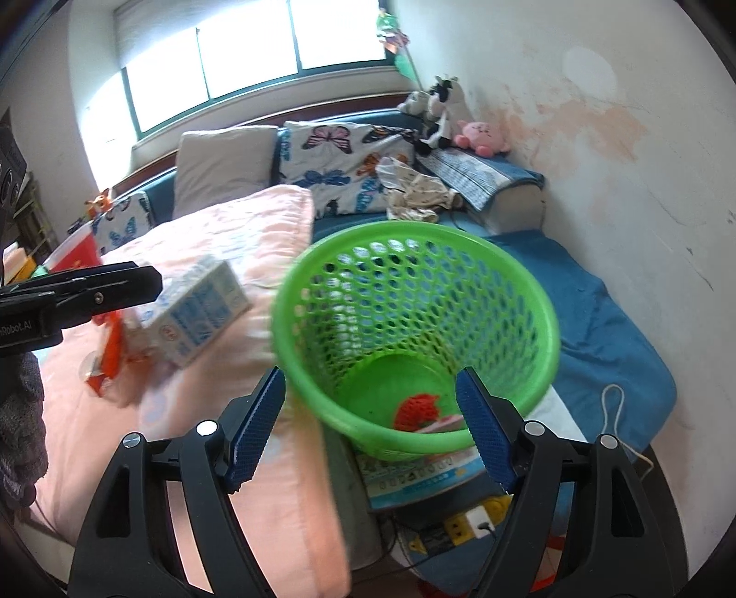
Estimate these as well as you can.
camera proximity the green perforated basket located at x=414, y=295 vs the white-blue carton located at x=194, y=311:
The white-blue carton
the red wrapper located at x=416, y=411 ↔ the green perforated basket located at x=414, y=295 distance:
17 centimetres
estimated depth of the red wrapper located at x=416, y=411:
37 centimetres
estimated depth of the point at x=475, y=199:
85 centimetres
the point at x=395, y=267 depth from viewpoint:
37 centimetres
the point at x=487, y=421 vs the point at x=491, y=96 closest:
The point at x=487, y=421
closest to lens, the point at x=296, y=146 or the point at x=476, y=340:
The point at x=476, y=340
